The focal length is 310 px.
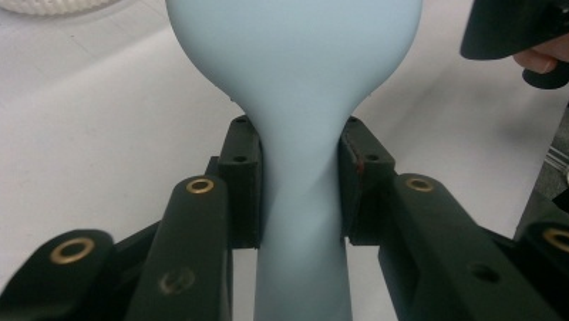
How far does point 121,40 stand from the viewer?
213mm

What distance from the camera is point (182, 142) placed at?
182 mm

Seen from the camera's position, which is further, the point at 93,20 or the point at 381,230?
the point at 93,20

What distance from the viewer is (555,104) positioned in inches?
10.16

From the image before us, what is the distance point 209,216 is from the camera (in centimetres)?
6.5

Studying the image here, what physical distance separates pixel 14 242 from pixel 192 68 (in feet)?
0.454

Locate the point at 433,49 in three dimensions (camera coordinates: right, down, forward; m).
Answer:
(0.127, -0.096, 0.266)

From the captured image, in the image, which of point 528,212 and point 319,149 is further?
point 528,212

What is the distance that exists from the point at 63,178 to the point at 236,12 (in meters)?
0.144

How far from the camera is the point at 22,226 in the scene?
145 millimetres

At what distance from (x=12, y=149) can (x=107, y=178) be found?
5.4 centimetres

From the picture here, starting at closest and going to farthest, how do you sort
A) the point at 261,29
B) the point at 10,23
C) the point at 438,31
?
the point at 261,29 < the point at 10,23 < the point at 438,31

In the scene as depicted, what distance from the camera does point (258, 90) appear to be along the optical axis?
8.1 centimetres

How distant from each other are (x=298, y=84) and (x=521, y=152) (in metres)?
0.221

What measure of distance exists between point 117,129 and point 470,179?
0.734 feet

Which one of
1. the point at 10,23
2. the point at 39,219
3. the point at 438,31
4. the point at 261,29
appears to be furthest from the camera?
the point at 438,31

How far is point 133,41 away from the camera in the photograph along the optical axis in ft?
0.701

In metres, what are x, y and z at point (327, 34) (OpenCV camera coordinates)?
(0.010, -0.030, 0.074)

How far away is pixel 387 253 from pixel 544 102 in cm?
26.9

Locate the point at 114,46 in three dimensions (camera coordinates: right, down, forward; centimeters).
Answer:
(-11.8, -7.9, 20.9)

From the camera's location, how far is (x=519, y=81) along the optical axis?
0.265m

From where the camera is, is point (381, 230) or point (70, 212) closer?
point (381, 230)

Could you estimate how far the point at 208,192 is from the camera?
0.240 feet
